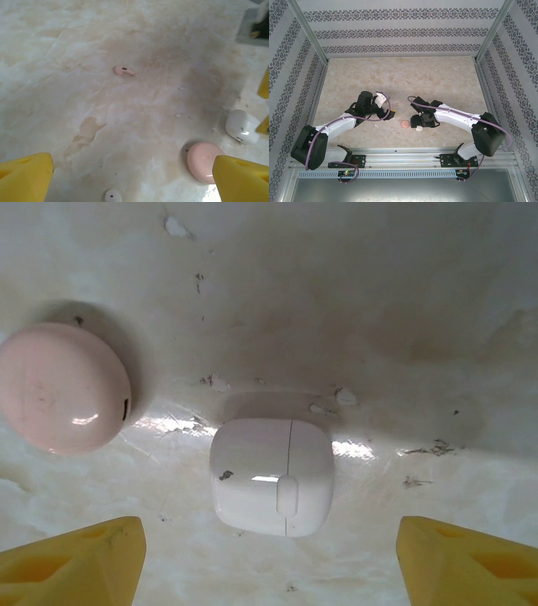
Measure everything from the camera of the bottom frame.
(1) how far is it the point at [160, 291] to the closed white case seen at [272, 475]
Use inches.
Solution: 3.0 in.
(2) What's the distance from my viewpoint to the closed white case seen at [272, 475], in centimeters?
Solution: 11.0 cm.
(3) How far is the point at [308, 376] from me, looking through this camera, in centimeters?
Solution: 12.0 cm.
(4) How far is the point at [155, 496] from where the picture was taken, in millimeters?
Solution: 147 mm.
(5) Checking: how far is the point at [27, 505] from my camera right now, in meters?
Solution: 0.159 m.
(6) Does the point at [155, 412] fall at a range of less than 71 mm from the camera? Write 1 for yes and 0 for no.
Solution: 0
